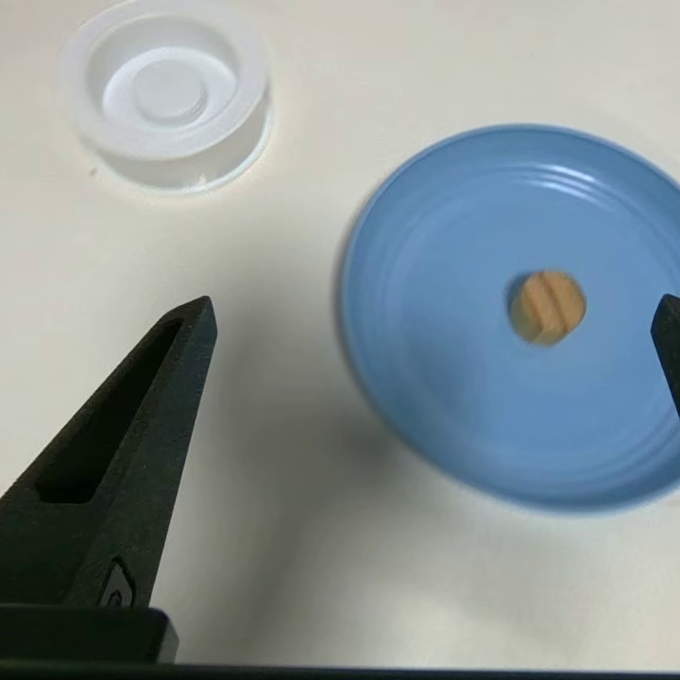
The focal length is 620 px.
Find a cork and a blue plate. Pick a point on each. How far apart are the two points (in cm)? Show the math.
Cork: at (548, 308), depth ≈ 28.9 cm
Blue plate: at (544, 421), depth ≈ 29.3 cm
Gap across the image ≈ 5.4 cm
Depth gap = 29.3 - 28.9 = 0.4 cm
Straight-line distance = sqrt(gap across the image^2 + depth gap^2) = sqrt(5.4^2 + 0.4^2) = 5.4 cm
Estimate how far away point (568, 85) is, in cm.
37.2
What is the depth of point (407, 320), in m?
0.304
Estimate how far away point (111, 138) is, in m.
0.294
